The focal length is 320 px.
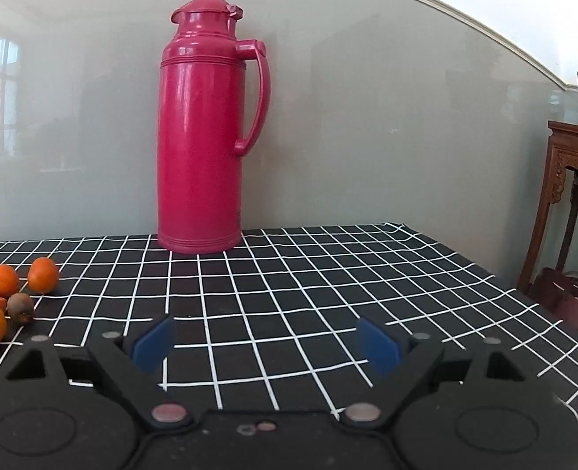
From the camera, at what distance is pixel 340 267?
455 mm

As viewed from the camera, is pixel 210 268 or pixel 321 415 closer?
pixel 321 415

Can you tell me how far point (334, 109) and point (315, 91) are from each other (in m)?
0.053

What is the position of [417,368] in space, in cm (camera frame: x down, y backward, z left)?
(3.3, -7.2, -3.2)

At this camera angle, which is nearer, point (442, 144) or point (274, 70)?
point (274, 70)

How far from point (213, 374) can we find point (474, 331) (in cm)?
27.1

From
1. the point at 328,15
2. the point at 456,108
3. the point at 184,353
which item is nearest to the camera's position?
the point at 184,353

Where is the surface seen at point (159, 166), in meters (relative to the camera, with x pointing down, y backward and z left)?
(-0.103, -0.455, 0.192)

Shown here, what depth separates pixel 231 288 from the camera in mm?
374

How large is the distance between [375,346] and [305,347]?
176 mm

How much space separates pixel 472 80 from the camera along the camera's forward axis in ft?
2.233

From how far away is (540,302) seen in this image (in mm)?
709

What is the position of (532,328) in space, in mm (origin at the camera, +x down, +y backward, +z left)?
(108, -299, -293)

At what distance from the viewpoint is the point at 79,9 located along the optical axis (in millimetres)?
381

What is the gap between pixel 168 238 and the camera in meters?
0.464

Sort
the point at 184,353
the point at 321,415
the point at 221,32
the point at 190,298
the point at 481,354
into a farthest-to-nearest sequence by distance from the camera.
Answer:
the point at 221,32 → the point at 190,298 → the point at 184,353 → the point at 481,354 → the point at 321,415

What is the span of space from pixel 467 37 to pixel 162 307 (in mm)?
898

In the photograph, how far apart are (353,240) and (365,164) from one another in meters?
0.177

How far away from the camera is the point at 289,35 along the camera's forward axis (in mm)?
523

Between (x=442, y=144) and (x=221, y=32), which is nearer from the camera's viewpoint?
(x=221, y=32)

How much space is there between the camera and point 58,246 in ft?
1.419

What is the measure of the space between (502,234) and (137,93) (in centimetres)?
104.2

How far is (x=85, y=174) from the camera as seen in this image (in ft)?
1.573
